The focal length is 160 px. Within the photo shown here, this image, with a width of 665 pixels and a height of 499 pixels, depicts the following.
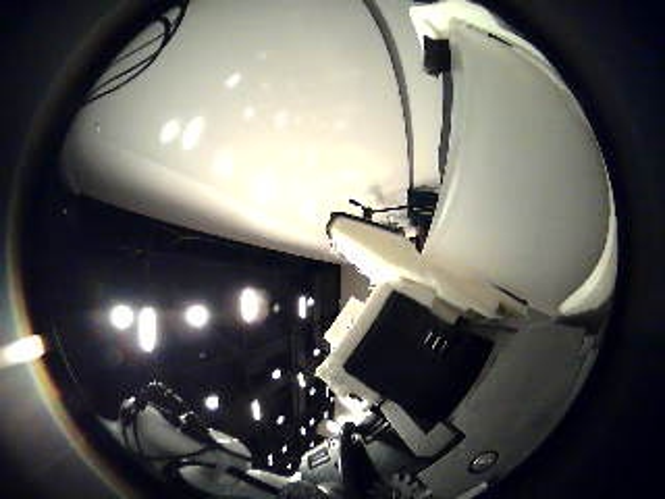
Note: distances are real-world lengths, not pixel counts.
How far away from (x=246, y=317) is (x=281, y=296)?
5.287 feet

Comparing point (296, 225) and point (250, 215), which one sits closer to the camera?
point (250, 215)

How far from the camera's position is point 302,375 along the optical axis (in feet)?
13.467

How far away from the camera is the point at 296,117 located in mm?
513

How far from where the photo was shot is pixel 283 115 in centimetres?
49.7

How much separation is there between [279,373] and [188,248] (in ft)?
12.645

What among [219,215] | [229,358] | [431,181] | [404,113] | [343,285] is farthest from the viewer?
[343,285]

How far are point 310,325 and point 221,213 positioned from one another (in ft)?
15.553

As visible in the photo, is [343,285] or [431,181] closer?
[431,181]

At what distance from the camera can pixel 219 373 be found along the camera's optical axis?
7.622 ft

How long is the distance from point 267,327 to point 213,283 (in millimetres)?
1758

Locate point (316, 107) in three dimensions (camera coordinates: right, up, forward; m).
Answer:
(-0.057, 0.513, 0.465)

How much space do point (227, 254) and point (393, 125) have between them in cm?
383.1

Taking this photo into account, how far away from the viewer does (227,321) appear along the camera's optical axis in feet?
9.488

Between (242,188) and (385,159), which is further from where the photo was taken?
(242,188)

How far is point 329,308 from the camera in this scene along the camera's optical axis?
238.59 inches

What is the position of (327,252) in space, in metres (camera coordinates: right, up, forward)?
(-0.124, -0.156, 3.854)

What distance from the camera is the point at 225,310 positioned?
292.0 centimetres

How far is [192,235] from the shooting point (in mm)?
2511

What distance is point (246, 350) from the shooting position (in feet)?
9.873

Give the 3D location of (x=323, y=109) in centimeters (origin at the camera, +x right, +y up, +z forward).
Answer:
(-3.5, 50.9, 47.4)

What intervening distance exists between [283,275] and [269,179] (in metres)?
3.886

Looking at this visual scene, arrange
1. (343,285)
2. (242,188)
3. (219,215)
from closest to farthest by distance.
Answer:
1. (242,188)
2. (219,215)
3. (343,285)
